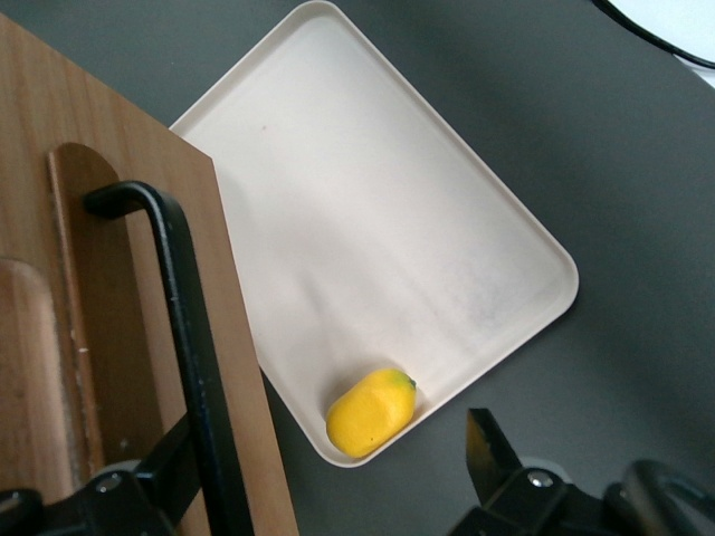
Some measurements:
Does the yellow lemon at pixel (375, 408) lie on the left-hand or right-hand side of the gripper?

Right

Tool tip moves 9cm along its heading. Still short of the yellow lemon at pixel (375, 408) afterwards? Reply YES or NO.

YES

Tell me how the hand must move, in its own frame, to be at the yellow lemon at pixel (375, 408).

1.9cm right, then 7.8cm down, then 17.2cm forward

